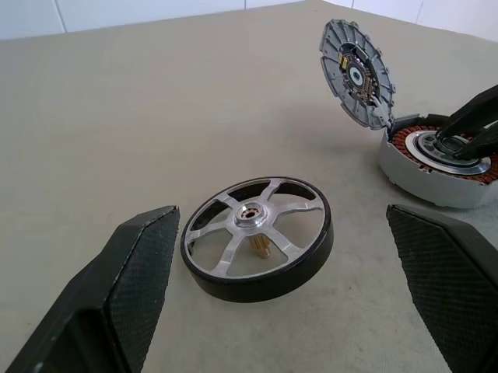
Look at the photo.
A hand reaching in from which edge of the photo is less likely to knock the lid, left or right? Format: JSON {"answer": "left"}
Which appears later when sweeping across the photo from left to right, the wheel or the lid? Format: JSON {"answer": "the lid"}
